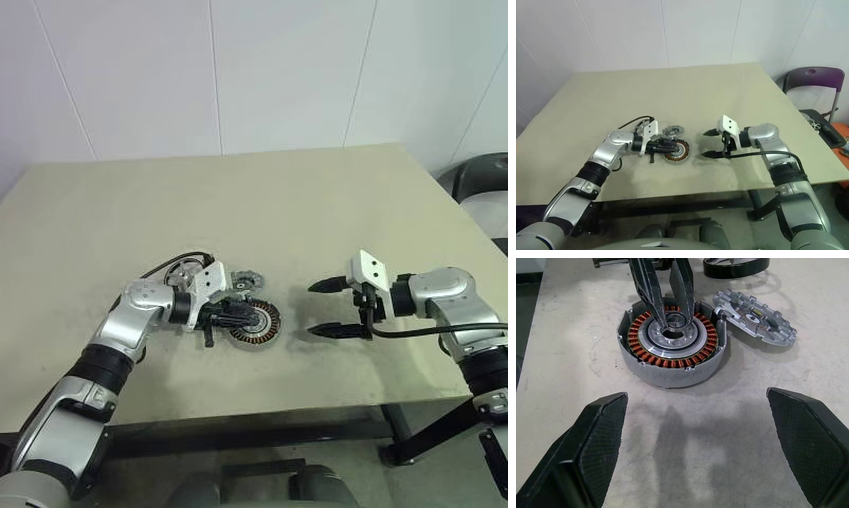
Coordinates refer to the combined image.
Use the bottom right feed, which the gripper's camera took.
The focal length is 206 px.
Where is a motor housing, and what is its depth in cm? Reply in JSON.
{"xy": [672, 369], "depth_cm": 14.3}
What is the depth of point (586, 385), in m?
0.17
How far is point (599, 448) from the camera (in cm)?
6.8
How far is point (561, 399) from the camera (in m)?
0.16
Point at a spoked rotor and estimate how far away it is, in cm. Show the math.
Location: (734, 275)
Edge pixels: (703, 268), (765, 268)
Size in the image = 765 − 703 = 62 px
True size ≈ 7.3 cm
Depth = focal length × true size / size in the image = 206 × 7.3 / 62 = 24.3 cm
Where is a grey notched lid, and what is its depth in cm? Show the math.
Location: (756, 316)
Edge pixels: (715, 294), (794, 341)
Size in the image = √((794 − 715)² + (341 − 294)²) = 92 px
True size ≈ 8.7 cm
Depth = focal length × true size / size in the image = 206 × 8.7 / 92 = 19.5 cm
